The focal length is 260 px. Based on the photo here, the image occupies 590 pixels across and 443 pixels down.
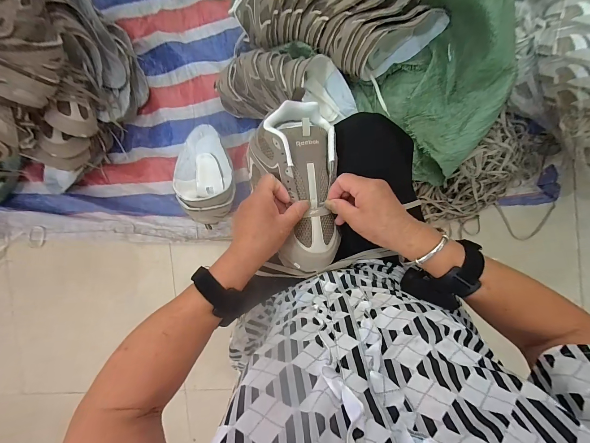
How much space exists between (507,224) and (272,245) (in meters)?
0.78

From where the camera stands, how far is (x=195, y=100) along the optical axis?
818 mm

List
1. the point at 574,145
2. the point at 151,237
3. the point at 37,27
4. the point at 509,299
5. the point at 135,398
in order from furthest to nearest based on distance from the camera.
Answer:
the point at 151,237
the point at 574,145
the point at 37,27
the point at 509,299
the point at 135,398

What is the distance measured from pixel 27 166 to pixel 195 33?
692mm

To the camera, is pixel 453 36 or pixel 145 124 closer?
pixel 453 36

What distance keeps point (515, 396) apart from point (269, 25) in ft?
2.65

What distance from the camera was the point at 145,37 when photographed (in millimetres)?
802

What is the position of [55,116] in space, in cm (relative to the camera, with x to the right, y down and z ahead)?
(-56.8, -24.9, 61.2)

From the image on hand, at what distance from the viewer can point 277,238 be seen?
32.3 centimetres

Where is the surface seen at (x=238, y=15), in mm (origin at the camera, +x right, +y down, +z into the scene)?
(-145, -528, 661)

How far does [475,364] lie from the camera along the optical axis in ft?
0.71

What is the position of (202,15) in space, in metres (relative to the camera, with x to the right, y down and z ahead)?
(-0.284, -0.634, 0.792)

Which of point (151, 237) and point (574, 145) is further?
point (151, 237)

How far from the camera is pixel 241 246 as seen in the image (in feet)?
1.02

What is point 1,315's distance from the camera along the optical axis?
37.96 inches

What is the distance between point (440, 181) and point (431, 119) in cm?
16.2

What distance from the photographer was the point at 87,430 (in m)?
0.21

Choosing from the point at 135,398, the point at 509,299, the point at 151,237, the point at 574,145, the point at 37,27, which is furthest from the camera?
the point at 151,237

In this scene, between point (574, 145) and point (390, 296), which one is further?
point (574, 145)

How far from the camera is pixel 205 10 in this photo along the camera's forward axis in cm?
79.1

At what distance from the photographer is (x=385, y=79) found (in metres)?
0.73

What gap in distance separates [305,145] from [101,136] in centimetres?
76.6

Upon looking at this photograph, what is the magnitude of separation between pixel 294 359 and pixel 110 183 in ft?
2.95
